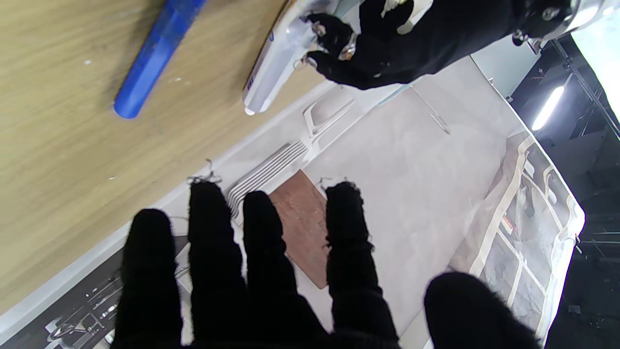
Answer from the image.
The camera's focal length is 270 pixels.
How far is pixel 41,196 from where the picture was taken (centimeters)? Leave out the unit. 21.0
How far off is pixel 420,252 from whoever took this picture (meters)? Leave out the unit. 0.769
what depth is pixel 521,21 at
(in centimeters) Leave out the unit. 20.8
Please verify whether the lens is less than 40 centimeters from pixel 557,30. Yes
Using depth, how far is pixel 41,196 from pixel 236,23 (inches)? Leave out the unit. 8.1
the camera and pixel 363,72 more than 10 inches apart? No
